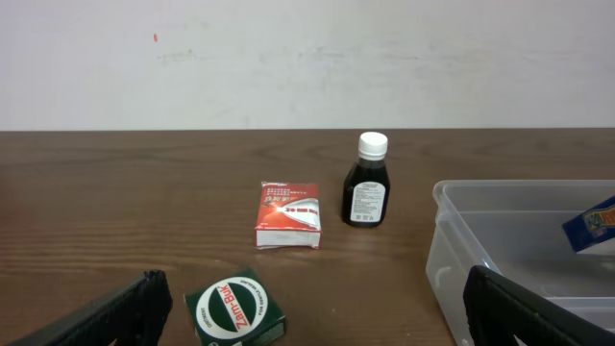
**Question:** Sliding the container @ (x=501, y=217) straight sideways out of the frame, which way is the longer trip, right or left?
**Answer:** Left.

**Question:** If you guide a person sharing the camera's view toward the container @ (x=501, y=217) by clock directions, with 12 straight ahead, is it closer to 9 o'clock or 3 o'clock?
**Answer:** 3 o'clock.

